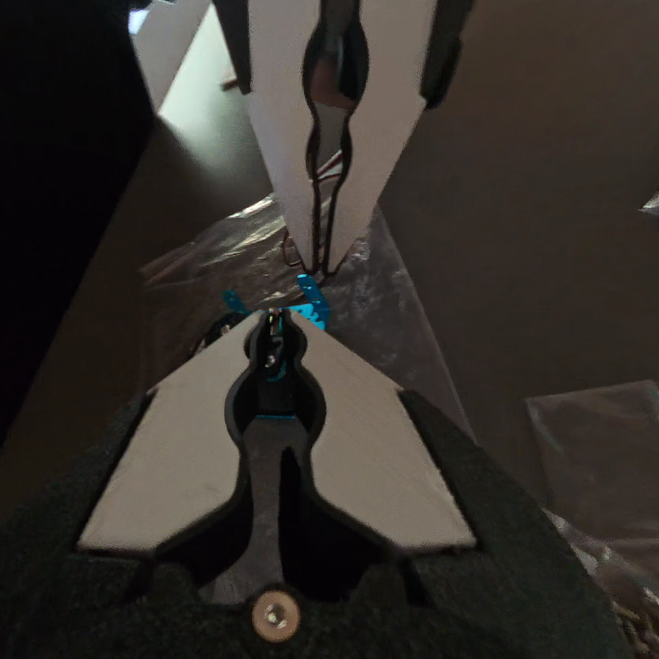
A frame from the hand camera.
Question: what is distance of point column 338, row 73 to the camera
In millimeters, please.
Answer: 193 mm.

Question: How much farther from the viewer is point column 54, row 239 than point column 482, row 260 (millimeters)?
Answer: 101 mm.

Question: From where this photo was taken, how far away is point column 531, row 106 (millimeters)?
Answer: 238 mm.

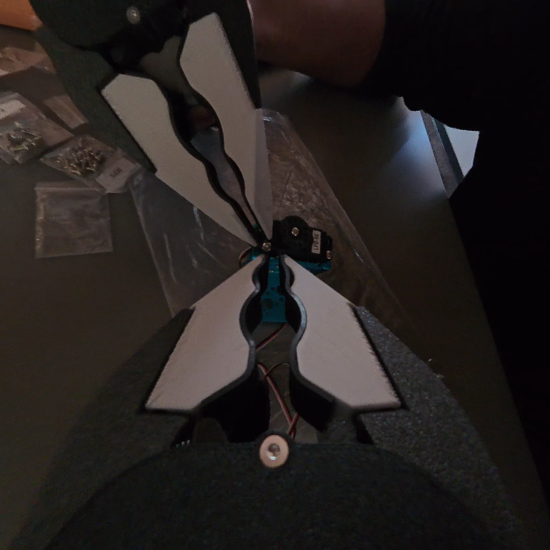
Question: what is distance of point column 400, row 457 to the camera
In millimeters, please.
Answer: 49 mm.

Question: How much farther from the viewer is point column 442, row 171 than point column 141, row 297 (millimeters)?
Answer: 1732 mm.

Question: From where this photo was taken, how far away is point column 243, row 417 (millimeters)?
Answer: 155 mm.

